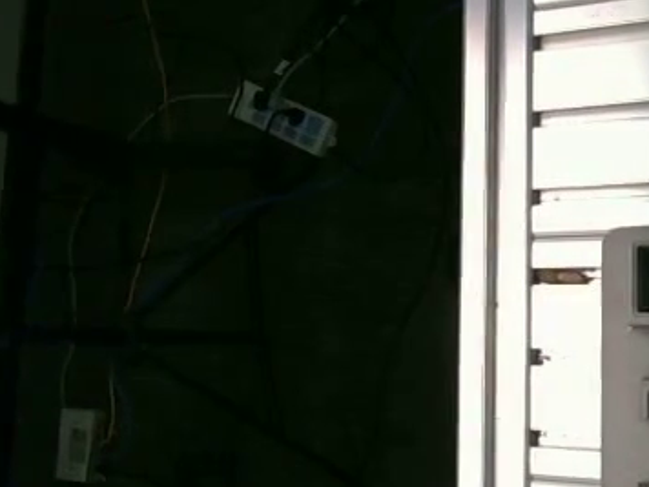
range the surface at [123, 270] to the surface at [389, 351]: 23 inches
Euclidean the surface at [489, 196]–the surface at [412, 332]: 31 inches
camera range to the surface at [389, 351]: 44 inches
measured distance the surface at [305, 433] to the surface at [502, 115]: 35 inches
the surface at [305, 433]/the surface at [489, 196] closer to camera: the surface at [489, 196]
